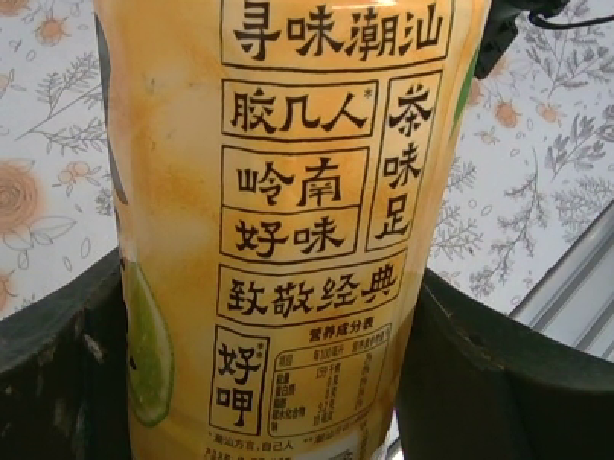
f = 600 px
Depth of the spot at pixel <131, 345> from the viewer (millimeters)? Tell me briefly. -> From the viewpoint of this photo, the spot at pixel <131, 345> is 108mm away.
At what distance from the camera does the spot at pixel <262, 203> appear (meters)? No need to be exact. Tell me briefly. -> Along the camera's viewing axis, the spot at pixel <262, 203> is 0.08m out.
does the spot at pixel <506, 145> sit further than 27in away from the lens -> No.
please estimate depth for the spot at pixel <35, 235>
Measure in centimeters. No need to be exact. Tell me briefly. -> The distance between the lens and the spot at pixel <35, 235> is 34cm.
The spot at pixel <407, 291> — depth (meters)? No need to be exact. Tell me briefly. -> From the viewpoint of this photo, the spot at pixel <407, 291> is 0.10m away.
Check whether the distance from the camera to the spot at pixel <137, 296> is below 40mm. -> No.
